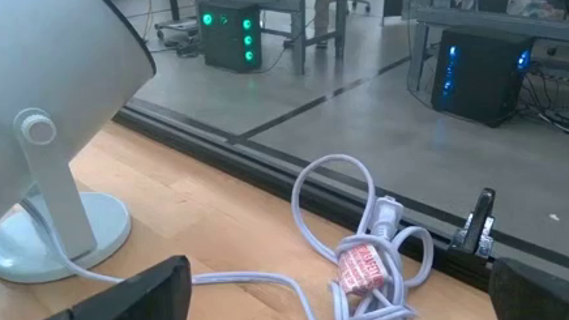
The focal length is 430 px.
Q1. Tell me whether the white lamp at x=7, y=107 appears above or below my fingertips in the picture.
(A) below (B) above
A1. (B)

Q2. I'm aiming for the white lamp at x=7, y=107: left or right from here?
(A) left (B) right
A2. (A)

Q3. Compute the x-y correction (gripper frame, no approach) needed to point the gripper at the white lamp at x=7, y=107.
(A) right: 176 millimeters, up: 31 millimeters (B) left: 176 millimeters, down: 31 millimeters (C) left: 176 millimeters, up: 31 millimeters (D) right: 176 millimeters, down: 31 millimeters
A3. (C)

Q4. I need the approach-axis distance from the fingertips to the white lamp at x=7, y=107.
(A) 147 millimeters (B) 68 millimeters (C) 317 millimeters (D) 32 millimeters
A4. (A)

